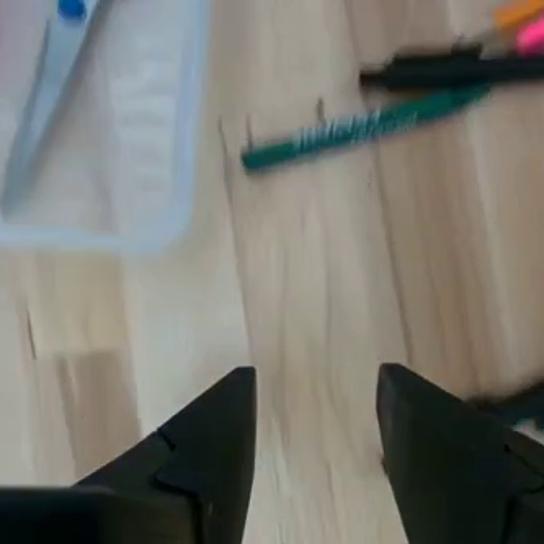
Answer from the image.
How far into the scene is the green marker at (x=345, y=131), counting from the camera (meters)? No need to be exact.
Roughly 0.18m.
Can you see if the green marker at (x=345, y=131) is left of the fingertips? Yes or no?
No.
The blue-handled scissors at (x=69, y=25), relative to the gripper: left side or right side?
Left.
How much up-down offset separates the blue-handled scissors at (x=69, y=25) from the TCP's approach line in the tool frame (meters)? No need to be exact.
Up: 0.08m.
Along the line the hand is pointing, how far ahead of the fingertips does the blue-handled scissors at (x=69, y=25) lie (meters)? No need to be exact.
Roughly 0.12m.
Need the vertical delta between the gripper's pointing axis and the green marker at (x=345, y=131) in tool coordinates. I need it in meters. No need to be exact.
Up: 0.05m.
